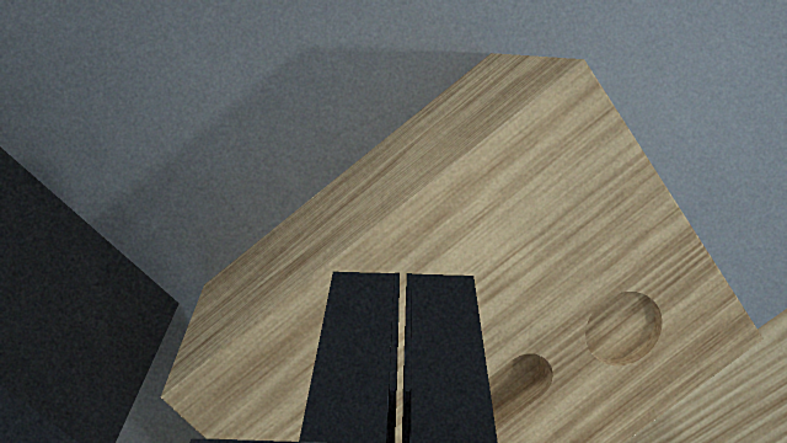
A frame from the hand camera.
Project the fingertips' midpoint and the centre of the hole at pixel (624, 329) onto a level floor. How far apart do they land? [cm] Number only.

6.7

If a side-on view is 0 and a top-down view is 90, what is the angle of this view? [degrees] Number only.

72

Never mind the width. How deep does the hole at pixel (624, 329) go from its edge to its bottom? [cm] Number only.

0.3

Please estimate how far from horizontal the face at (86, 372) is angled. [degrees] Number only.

90

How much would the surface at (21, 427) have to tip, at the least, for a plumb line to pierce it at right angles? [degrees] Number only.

0

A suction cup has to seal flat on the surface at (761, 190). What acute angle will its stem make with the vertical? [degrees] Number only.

0

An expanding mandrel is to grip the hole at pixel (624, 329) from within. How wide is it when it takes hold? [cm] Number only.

2.0

